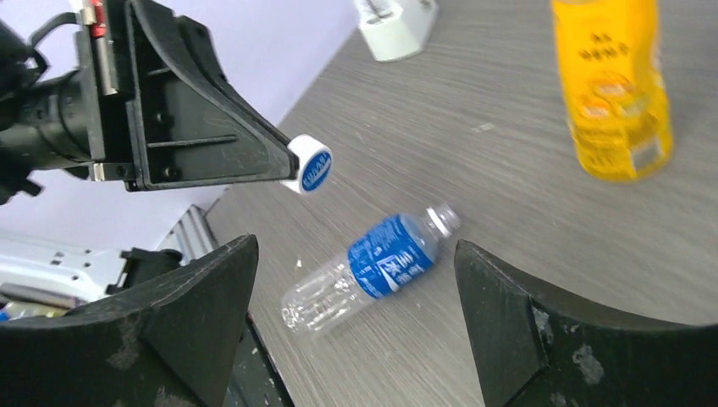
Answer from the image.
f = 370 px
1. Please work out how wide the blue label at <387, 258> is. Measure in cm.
About 6.6 cm.
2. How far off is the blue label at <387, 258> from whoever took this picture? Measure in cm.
About 34.3 cm.
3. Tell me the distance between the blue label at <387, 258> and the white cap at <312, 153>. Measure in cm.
About 17.6 cm.
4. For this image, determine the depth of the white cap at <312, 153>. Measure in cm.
About 19.2 cm.
